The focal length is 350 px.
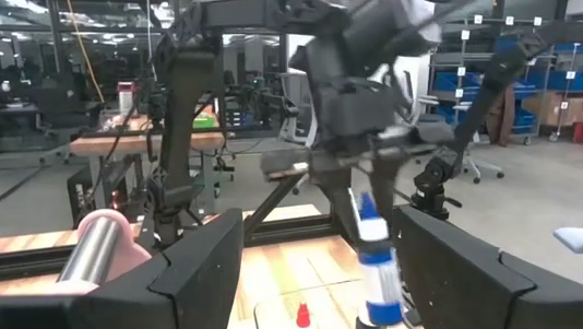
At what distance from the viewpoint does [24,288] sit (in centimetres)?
60.6

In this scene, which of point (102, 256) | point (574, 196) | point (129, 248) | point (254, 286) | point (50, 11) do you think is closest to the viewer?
point (102, 256)

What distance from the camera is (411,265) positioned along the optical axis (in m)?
0.094

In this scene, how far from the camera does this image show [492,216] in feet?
8.744

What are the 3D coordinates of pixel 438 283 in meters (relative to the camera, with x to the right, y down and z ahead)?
(0.034, 0.027, 0.081)

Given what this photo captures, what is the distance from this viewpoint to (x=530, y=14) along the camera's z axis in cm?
467.4

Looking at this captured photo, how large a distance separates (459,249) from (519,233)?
9.279 ft

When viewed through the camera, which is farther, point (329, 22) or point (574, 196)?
point (574, 196)

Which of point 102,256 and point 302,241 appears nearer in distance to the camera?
point 102,256

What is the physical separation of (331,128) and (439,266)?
0.782 feet

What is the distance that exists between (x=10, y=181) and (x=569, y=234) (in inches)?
179.57

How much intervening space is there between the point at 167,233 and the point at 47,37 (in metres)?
4.298

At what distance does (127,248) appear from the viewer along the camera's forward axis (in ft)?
0.860

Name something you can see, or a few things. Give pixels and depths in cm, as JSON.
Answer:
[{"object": "blue nozzle", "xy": [368, 209], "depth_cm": 33.6}]

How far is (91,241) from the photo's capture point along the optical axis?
229 mm

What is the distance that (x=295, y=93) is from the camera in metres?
3.118

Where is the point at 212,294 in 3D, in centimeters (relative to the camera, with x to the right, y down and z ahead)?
(-1.7, 2.8, 7.6)

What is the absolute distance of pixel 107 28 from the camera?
3951 millimetres
